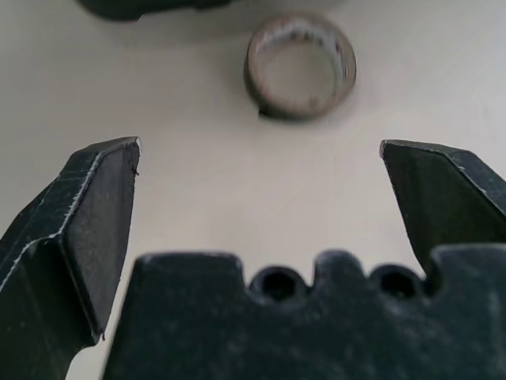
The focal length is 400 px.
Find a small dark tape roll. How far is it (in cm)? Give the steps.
Position in the image: (298, 27)
Edge pixels: (245, 68), (356, 68)
Apparent size = 356 - 245 = 111 px
Actual size: about 5.4 cm
Distance = focal length * actual size / apparent size = 400 * 5.4 / 111 = 19.5 cm
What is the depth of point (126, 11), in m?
0.177
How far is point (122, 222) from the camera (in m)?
0.088
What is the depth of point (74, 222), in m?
0.062
